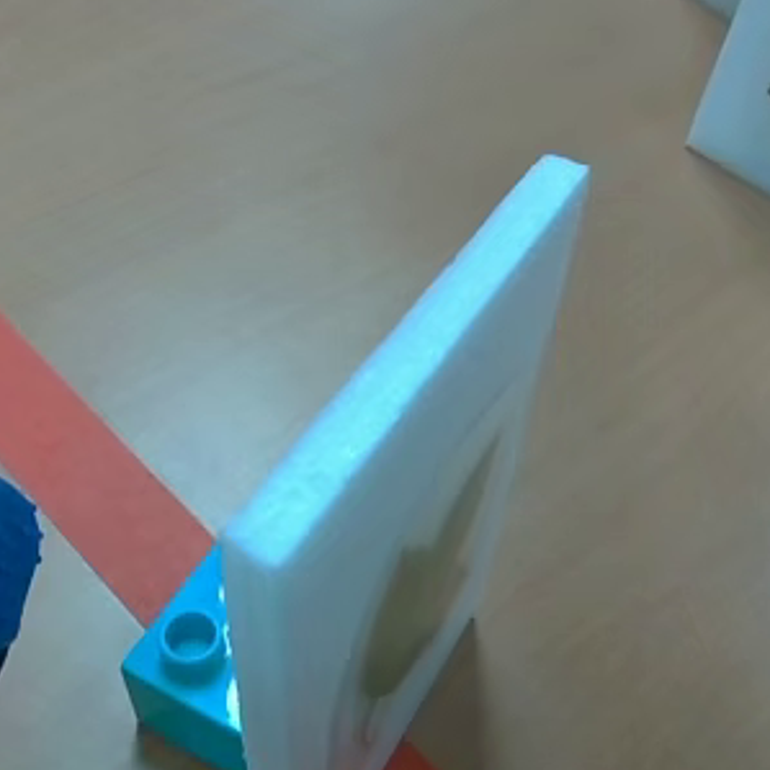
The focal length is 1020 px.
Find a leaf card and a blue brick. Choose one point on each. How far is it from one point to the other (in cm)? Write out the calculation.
Leaf card: at (415, 529), depth ≈ 10.6 cm
Blue brick: at (186, 681), depth ≈ 14.1 cm
Gap across the image ≈ 3.8 cm
Depth gap = 14.1 - 10.6 = 3.5 cm
Total distance = √(gap across the image² + depth gap²) = √(3.8² + 3.5²) = 5.2 cm
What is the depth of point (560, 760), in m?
0.160
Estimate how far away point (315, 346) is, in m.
0.204
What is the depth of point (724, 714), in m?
0.168
